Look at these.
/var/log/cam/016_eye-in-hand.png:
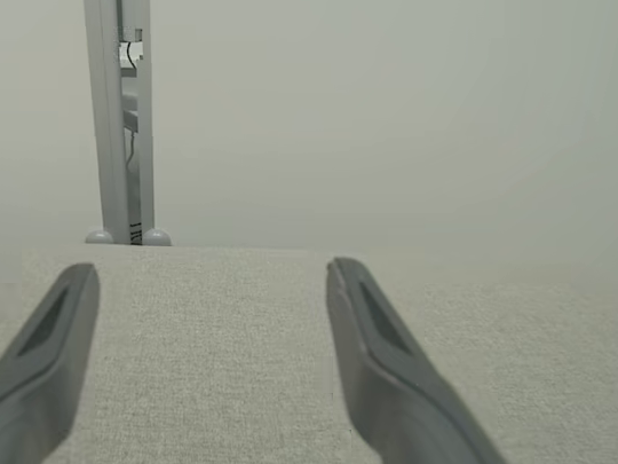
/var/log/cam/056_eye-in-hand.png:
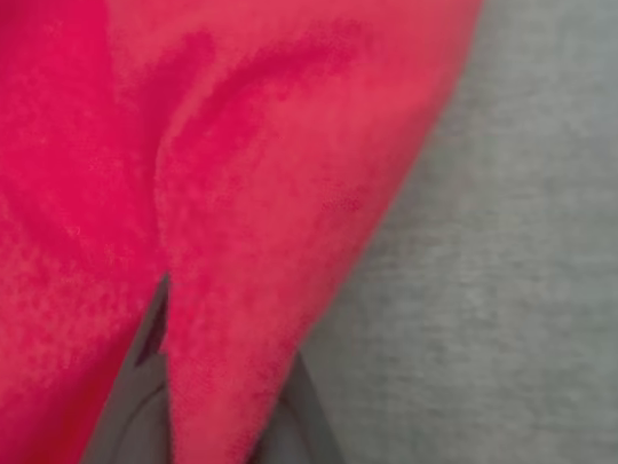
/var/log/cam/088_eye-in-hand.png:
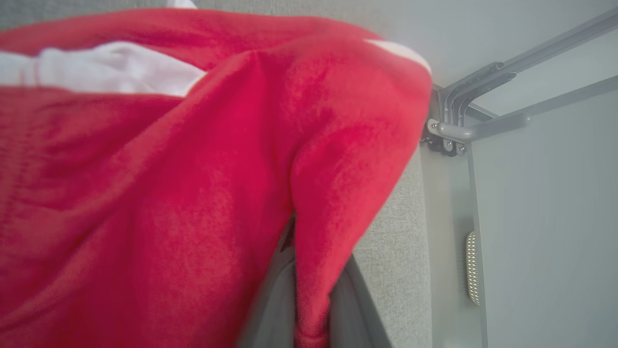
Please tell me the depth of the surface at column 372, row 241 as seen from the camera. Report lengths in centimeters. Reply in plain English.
In this image, the depth of the surface at column 372, row 241 is roughly 17.6 cm.
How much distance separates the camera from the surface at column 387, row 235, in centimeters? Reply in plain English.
Seen from the camera, the surface at column 387, row 235 lies at a depth of 18.2 cm.
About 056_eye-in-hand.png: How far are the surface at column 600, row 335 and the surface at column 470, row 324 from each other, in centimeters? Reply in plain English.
The distance separating the surface at column 600, row 335 and the surface at column 470, row 324 is roughly 1.8 cm.
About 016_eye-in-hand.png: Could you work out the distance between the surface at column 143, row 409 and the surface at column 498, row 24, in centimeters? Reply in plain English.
The surface at column 143, row 409 and the surface at column 498, row 24 sit about 58.7 cm from each other.
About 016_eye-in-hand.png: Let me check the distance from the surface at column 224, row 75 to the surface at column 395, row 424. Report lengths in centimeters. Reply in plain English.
The surface at column 224, row 75 and the surface at column 395, row 424 sit about 61.6 cm from each other.
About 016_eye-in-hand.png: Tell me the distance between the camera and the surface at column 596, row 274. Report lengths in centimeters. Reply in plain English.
The picture puts the surface at column 596, row 274 at a depth of 50.5 cm.
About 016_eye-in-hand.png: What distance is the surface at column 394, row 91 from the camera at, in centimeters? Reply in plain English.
Along the camera's viewing axis, the surface at column 394, row 91 is 68.9 cm out.
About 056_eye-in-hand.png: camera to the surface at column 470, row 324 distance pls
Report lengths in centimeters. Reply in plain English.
In camera coordinates, the surface at column 470, row 324 has a depth of 10.1 cm.
